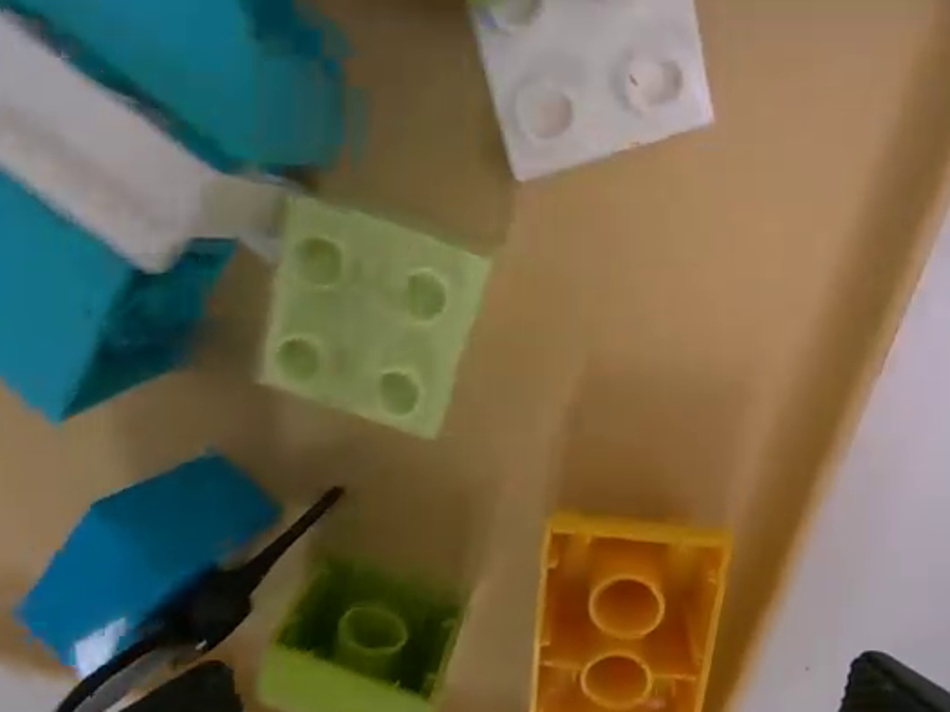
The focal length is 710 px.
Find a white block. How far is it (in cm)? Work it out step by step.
Pixel: (595, 82)
Edges: (492, 96), (701, 51)
Span in the image = √((701 − 492)² + (96 − 51)²) = 214 px
True span ≈ 3.1 cm
Depth = focal length × true span ÷ span in the image = 710 × 3.1 ÷ 214 = 10.3 cm
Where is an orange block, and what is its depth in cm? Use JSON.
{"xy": [618, 674], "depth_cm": 13.1}
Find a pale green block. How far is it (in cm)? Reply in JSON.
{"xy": [374, 317], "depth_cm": 10.8}
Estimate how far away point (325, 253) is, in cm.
10.8
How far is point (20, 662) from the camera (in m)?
0.160
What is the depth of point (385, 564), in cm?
14.9
